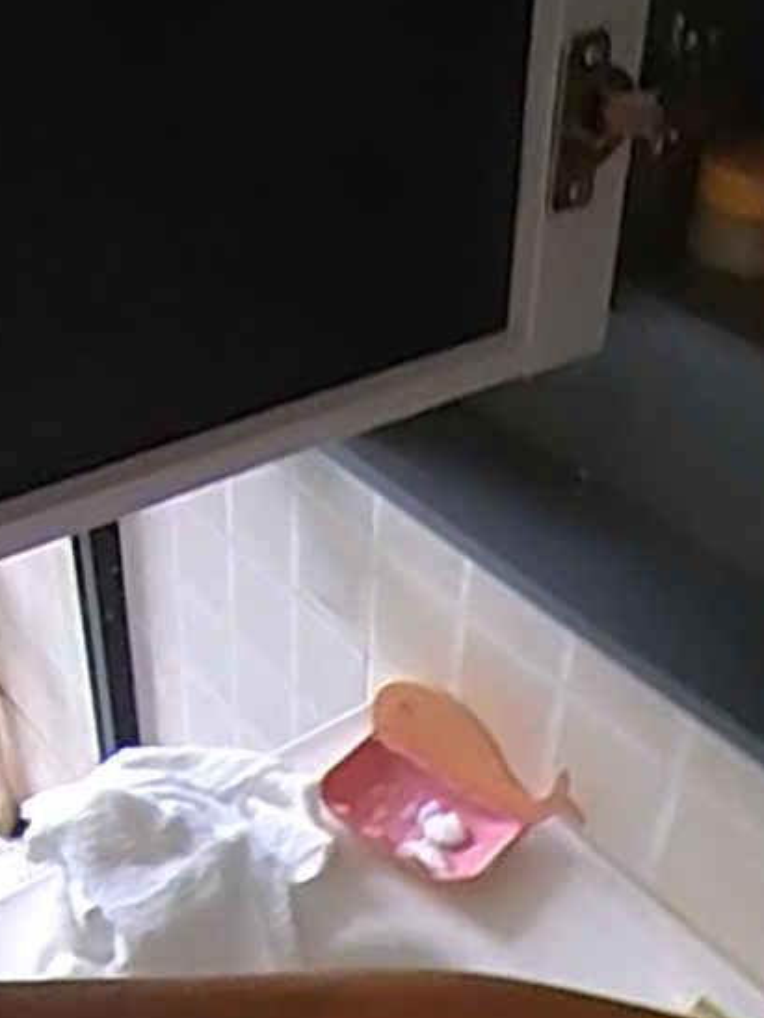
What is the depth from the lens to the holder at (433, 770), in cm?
85.1
